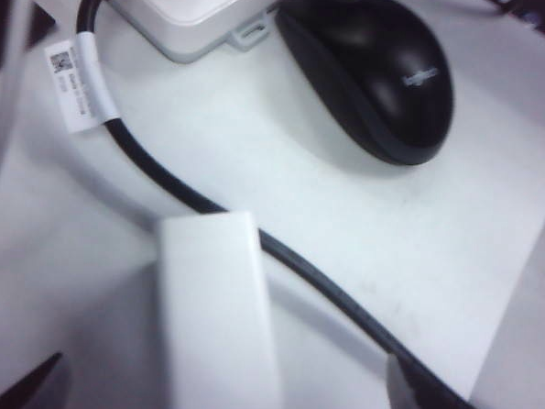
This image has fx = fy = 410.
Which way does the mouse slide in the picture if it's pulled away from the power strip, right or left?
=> right
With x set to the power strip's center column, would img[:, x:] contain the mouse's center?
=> yes
